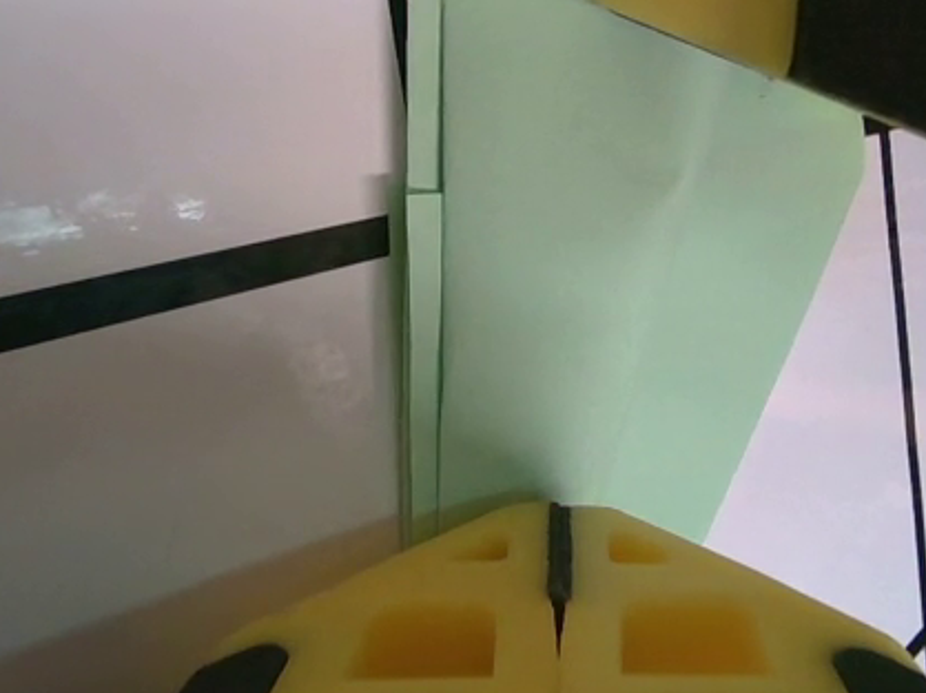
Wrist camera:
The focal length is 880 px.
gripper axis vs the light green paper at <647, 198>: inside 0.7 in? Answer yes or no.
no
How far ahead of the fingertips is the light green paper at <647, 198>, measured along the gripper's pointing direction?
approximately 1.1 in
